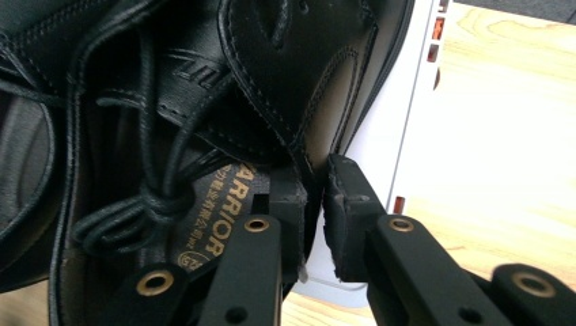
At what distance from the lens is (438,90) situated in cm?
30.9

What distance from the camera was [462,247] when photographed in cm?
30.8

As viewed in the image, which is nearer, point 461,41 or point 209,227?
point 209,227

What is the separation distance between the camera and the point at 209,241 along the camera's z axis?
125mm

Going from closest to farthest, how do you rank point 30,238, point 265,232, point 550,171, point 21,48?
point 265,232 → point 21,48 → point 30,238 → point 550,171

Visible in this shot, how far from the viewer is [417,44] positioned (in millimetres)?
159

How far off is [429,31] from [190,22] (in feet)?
0.448

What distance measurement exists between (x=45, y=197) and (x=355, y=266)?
0.332ft

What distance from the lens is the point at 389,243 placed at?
6.5 cm

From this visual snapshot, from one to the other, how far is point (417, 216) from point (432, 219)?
15 mm

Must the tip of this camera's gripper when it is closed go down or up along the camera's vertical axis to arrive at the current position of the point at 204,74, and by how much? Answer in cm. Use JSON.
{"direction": "up", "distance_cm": 2.8}

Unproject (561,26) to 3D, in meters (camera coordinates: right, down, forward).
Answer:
(0.266, -0.132, 0.285)

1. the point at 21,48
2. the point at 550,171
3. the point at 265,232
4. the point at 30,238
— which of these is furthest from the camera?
the point at 550,171

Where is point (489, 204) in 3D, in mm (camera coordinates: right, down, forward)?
(207, 43, 300)

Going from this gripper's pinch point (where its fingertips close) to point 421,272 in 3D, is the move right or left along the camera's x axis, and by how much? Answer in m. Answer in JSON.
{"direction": "right", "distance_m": 0.017}

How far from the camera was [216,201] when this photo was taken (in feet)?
0.405

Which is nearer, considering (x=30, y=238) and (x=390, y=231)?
(x=390, y=231)

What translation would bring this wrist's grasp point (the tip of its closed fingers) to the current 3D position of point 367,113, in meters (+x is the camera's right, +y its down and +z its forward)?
(0.036, -0.034, 0.053)

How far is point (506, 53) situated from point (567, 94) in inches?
2.64

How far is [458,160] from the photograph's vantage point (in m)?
0.305

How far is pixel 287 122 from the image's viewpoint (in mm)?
77

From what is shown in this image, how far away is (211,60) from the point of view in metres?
0.071

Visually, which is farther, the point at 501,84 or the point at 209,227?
the point at 501,84

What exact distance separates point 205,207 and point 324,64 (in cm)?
7.5

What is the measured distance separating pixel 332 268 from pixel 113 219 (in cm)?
12.2

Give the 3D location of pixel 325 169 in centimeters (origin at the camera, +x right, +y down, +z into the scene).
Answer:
(1.3, 0.2, 10.0)

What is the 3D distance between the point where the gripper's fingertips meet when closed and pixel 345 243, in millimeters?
36
